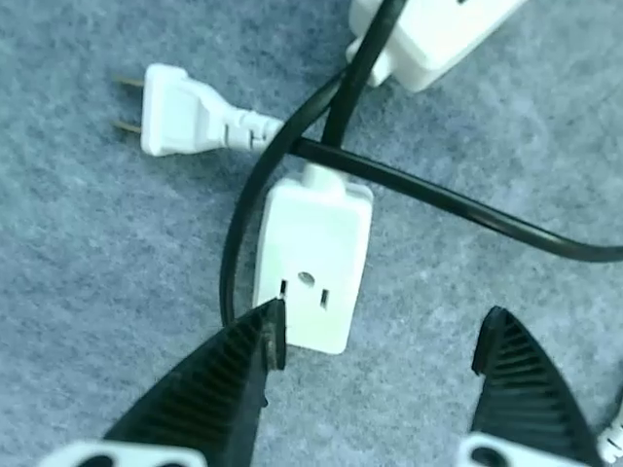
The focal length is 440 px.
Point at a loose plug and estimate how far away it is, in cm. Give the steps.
Pixel: (186, 111)
Edge pixels: (171, 154), (207, 85)
Size in pixels = √((207 − 171)² + (154 − 85)²) = 78 px
Actual size ≈ 2.2 cm
Depth = focal length × actual size / size in pixels = 440 × 2.2 / 78 = 12.4 cm
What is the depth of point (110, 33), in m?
0.126
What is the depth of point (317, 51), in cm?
12.8
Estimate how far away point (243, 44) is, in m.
0.127
